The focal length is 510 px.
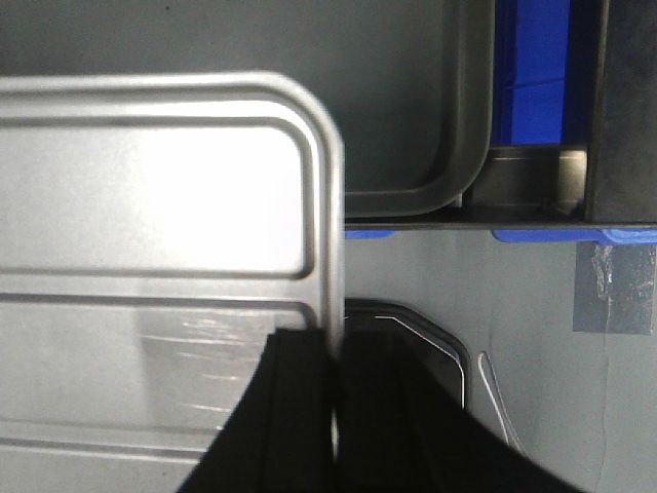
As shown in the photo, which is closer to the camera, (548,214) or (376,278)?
(548,214)

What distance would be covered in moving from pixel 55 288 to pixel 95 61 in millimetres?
170

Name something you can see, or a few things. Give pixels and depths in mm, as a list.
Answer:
- dull grey tray (411,104): 251 mm

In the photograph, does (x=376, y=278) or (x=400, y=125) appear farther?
(x=376, y=278)

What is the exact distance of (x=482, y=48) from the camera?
0.230 meters

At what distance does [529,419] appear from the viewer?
1.061m

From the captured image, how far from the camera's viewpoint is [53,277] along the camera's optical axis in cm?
14.2

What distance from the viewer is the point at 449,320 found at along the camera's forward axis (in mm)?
1010

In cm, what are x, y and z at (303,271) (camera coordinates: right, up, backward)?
(-0.6, -1.1, -13.0)

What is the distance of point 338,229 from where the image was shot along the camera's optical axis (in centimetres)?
12.6

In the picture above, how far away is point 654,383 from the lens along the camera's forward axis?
0.683m

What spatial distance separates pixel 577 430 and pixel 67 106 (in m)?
1.046

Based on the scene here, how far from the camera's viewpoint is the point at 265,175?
12.8 cm

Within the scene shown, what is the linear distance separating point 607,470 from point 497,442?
1166 millimetres

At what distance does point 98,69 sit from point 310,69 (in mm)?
113

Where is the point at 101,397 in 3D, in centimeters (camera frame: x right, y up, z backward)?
(-6.6, -4.9, -14.9)

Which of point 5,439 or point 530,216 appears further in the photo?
point 530,216

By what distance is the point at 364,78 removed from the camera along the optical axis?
9.95 inches
